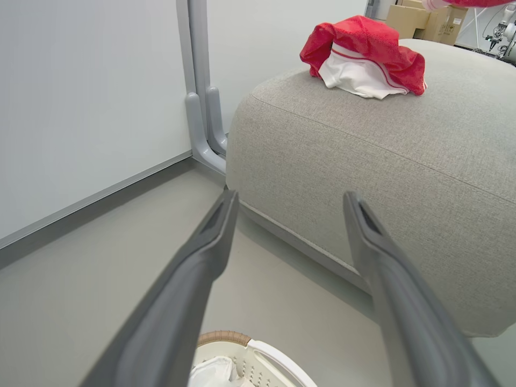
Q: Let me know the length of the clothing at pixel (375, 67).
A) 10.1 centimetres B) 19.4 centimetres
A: B)
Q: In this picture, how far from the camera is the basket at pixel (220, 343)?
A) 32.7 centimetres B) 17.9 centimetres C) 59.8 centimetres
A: A)
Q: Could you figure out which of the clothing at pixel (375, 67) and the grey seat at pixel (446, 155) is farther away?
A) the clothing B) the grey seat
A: A)
